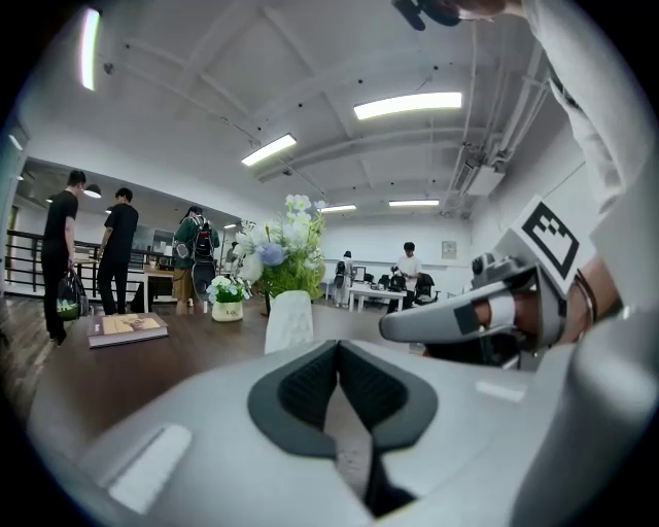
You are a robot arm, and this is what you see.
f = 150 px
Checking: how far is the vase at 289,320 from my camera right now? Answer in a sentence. The vase at 289,320 has a depth from the camera of 0.19 metres.
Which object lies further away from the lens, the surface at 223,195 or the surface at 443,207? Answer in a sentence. Of the surface at 223,195 and the surface at 443,207, the more remote from the camera is the surface at 443,207.
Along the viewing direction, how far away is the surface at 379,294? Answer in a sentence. Looking through the camera, the surface at 379,294 is about 2.12 metres away.
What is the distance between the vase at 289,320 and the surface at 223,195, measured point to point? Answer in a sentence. The vase at 289,320 and the surface at 223,195 are 4.15 metres apart.
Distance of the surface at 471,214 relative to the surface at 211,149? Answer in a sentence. distance from the surface at 211,149 to the surface at 471,214 is roughly 7.10 metres
